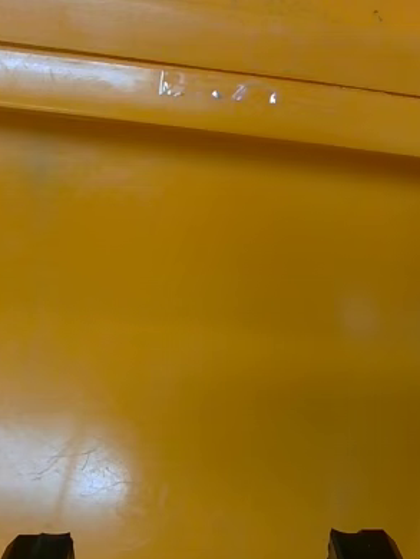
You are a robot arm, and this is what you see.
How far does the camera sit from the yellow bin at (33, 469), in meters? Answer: 0.258 meters
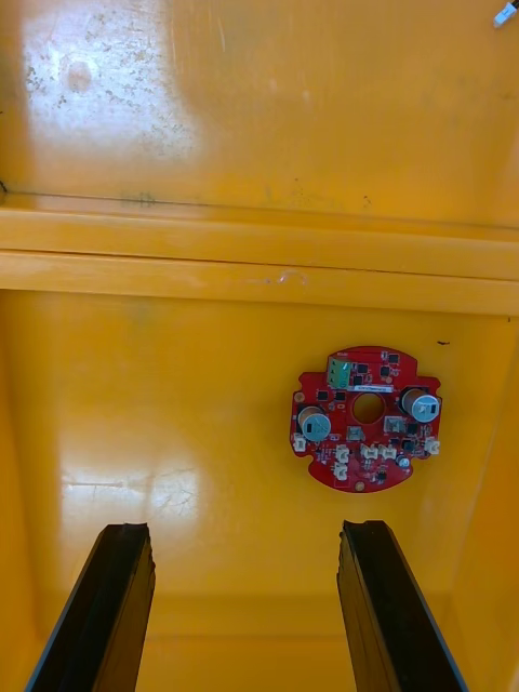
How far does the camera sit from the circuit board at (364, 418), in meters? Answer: 0.258 meters
